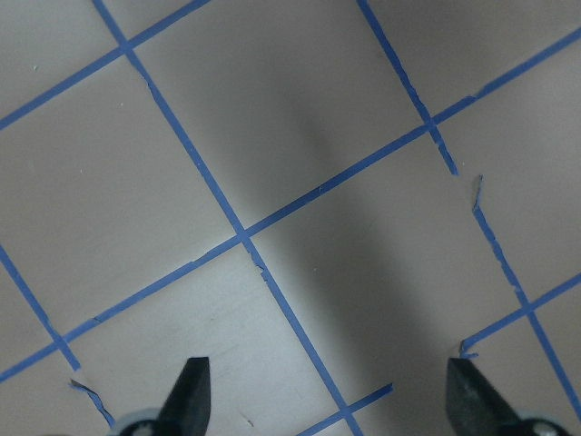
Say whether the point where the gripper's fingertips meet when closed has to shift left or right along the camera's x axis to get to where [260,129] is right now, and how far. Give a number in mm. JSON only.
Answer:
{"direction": "left", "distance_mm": 47}

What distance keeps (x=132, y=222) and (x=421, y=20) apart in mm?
383

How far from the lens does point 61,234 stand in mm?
463

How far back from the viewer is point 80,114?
1.484ft

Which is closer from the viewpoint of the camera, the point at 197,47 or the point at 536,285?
the point at 197,47

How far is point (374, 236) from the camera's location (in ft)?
1.552

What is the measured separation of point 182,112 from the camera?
45.5 cm

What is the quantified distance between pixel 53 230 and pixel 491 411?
0.474 m

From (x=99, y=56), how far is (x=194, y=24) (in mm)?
107

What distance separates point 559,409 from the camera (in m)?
0.497

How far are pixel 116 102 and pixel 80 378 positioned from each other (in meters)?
0.313

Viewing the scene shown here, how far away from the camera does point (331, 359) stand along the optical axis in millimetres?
484

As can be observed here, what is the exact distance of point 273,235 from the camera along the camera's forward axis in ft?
1.541

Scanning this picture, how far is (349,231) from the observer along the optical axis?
47.2 centimetres

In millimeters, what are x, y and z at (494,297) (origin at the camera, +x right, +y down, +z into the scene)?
(231, 89, 483)

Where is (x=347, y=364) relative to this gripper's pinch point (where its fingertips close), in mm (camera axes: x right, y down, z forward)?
(50, 110, 325)

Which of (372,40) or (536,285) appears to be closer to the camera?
(372,40)

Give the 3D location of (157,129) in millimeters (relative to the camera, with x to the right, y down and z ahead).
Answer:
(-147, -98, 456)

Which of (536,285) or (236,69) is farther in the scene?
(536,285)

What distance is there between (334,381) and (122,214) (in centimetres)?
30.5

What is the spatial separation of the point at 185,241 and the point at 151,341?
0.121 m

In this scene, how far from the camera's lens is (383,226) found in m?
0.472

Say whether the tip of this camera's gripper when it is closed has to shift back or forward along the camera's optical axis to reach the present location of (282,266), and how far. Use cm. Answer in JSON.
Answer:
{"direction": "forward", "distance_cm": 31.3}

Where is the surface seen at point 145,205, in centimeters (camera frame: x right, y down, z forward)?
(-16.2, -1.5, 46.3)

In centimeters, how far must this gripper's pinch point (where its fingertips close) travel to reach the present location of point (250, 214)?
31.9
